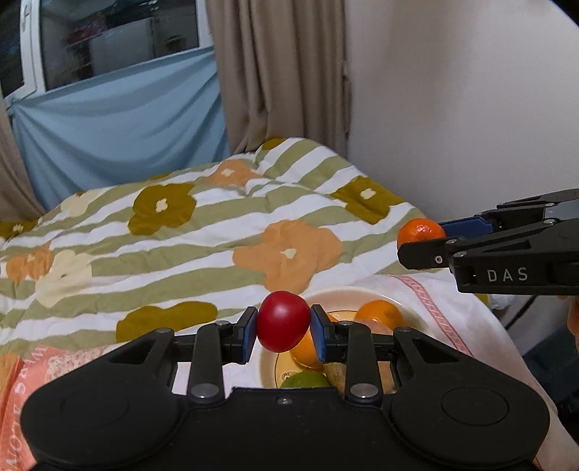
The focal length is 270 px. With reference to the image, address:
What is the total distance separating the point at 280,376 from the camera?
267 millimetres

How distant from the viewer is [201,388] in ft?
0.20

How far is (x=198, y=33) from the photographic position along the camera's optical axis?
963 millimetres

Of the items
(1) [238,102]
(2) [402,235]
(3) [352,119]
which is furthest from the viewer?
(3) [352,119]

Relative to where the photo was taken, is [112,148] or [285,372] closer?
[285,372]

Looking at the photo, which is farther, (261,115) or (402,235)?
(261,115)

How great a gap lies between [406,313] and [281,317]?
0.22 meters

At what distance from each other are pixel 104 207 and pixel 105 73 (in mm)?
732

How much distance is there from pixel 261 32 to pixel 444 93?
2.430 ft

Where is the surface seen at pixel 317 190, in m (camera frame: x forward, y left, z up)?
(0.969, -0.120, 0.224)

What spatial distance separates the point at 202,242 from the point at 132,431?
72.1 centimetres

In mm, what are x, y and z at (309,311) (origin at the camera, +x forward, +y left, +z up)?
(146, -14, -33)

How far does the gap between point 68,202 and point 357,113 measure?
1.45 metres

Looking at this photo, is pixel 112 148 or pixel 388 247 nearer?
pixel 388 247

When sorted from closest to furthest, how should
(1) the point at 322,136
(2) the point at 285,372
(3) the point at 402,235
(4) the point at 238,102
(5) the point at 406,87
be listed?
(3) the point at 402,235, (2) the point at 285,372, (5) the point at 406,87, (4) the point at 238,102, (1) the point at 322,136

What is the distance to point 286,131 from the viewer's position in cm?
114.9

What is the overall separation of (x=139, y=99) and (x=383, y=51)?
114.3 cm

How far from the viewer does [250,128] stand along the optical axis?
1.09 m

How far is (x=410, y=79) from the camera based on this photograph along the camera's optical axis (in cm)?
80.5

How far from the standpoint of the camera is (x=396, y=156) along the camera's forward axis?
3.471 feet

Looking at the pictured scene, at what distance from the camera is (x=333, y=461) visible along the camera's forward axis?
3.9 cm

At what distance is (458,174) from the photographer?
782mm

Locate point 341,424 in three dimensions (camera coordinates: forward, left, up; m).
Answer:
(0.050, -0.012, -0.038)
